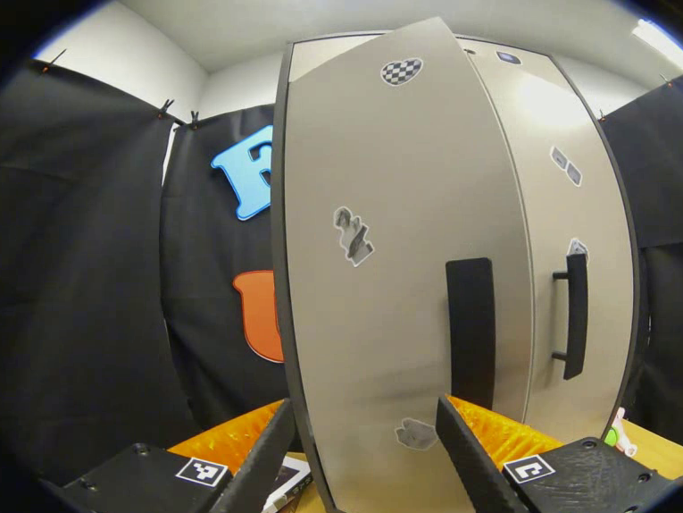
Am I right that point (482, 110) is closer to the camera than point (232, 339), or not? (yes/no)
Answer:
yes
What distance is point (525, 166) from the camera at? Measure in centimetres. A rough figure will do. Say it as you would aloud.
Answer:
nineteen centimetres
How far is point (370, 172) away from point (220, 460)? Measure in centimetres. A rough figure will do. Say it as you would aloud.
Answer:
twenty-seven centimetres
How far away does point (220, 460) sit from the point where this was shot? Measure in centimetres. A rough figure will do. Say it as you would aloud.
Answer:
seven centimetres
